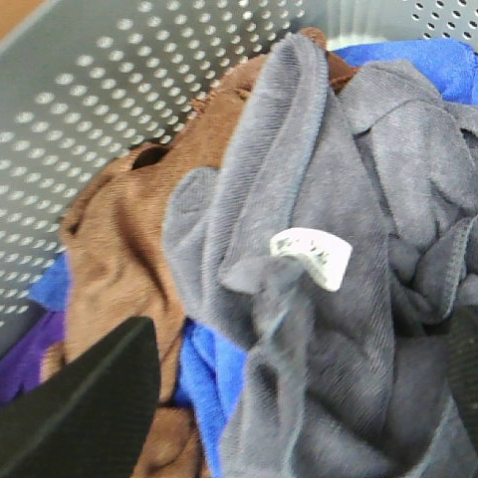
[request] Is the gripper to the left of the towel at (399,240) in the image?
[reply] Yes
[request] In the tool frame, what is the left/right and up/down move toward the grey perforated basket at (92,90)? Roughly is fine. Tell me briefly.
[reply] Approximately 83 mm to the left and 49 mm up.
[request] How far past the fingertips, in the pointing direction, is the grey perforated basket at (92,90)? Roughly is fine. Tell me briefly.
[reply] Approximately 109 mm.
